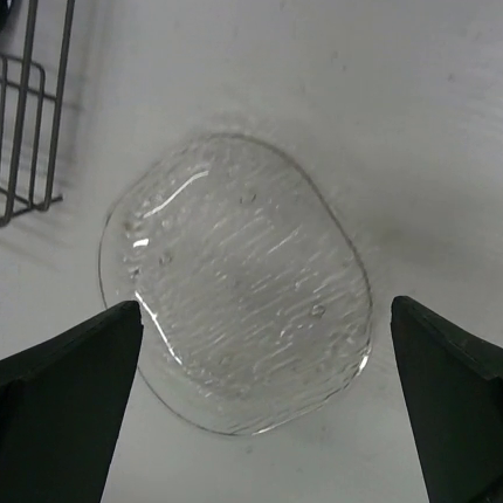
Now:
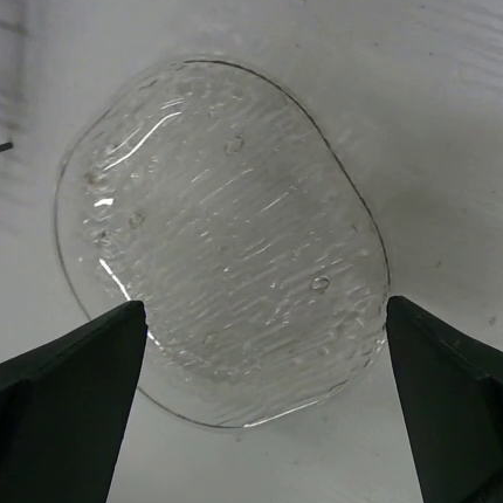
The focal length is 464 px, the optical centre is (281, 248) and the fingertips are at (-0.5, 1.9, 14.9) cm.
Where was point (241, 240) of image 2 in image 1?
[252, 275]
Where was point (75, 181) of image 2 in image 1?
[116, 228]
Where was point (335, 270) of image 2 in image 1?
[330, 299]
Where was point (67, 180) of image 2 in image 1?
[110, 227]
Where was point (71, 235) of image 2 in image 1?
[111, 273]
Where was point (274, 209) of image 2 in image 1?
[279, 250]
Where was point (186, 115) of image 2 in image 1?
[209, 175]
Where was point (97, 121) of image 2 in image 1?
[139, 180]
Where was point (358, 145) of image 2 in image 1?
[345, 199]
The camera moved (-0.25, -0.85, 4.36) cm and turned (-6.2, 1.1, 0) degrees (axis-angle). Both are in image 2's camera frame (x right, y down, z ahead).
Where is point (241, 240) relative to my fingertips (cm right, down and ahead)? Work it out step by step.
Same point in image 1: (252, 275)
Lens distortion: small
Without the rotation = (252, 275) rotated by (6.2, -1.1, 0) degrees = (243, 225)
Disparity in y = 225 - 240 = -15 px
Pixels from centre = 225 - 248 = -23 px
Depth = (focal length * move down - pixels from centre * move ahead) / disparity = (464 * (-0.85) - (-23) * 4.36) / (-15) = (-394.4 - (-100.28)) / (-15) = -294.12 / (-15) = 19.6 cm
Right of the camera = (x - centre x) * depth / focal length = (241 - 281) * 19.6 / 464 = -1.7 cm
Down from the camera = (y - centre y) * depth / focal length = (240 - 248) * 19.6 / 464 = -0.3 cm
From the fingertips = (right, down, depth) - fingertips = (-1.7, -0.3, 19.6) - (-0.5, 1.9, 14.9) = (-1.2, -2.2, 4.7) cm
Between the fingers? no
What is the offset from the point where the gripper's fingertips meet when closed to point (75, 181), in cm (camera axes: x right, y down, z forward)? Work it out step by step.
Same point in image 1: (116, 228)
Lens distortion: small
Without the rotation = (116, 228) rotated by (6.2, -1.1, 0) degrees = (104, 177)
Disparity in x = 104 - 75 = 29 px
Pixels from centre = 104 - 281 = -177 px
Depth = (focal length * move right - pixels from centre * move ahead) / disparity = (464 * (-0.25) - (-177) * 4.36) / 29 = (-116 - (-771.72)) / 29 = 655.72 / 29 = 22.6 cm
Right of the camera = (x - centre x) * depth / focal length = (75 - 281) * 22.6 / 464 = -10.0 cm
Down from the camera = (y - centre y) * depth / focal length = (181 - 248) * 22.6 / 464 = -3.3 cm
From the fingertips = (right, down, depth) - fingertips = (-10.0, -3.3, 22.6) - (-0.5, 1.9, 14.9) = (-9.5, -5.2, 7.7) cm
Between the fingers? no
